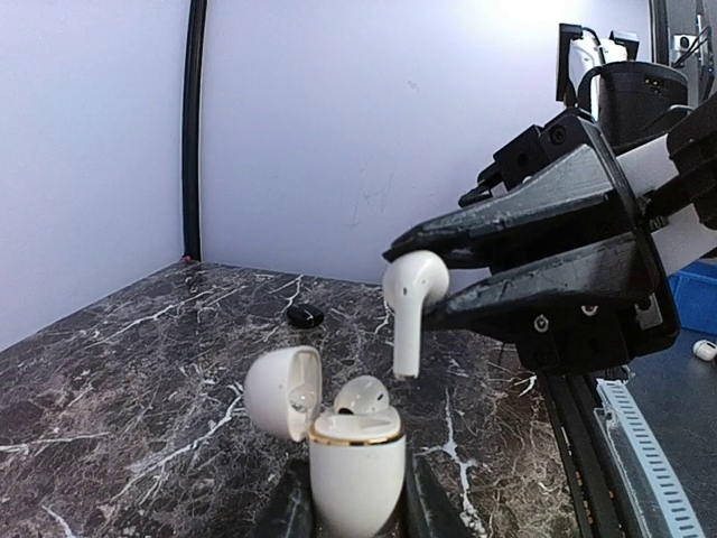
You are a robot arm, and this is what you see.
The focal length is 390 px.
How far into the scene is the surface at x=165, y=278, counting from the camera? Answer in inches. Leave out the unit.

27.7

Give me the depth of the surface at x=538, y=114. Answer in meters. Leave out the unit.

0.635

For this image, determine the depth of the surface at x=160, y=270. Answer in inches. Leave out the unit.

29.7

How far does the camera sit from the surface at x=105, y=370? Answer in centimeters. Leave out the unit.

39.4

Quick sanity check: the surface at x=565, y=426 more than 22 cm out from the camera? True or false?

True.

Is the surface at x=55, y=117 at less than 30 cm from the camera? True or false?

False.

